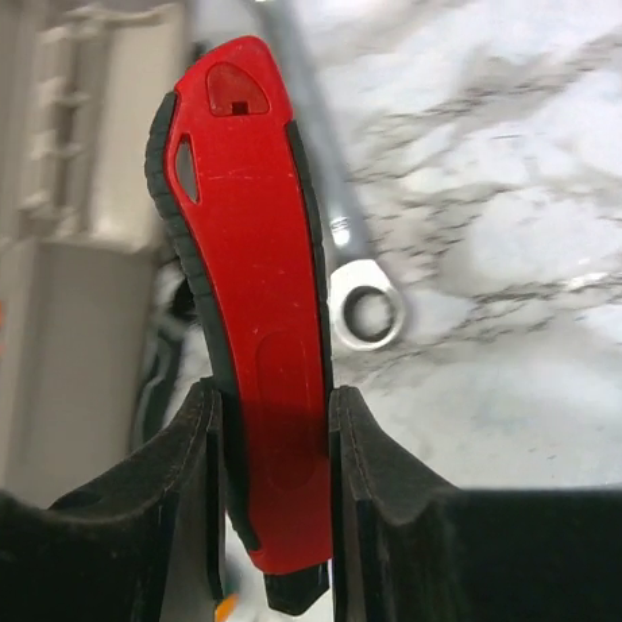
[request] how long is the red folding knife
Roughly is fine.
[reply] About 14 cm, I think.
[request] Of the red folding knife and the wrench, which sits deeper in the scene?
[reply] The wrench, I'd say.
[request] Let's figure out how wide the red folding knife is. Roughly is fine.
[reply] Something like 3 cm.
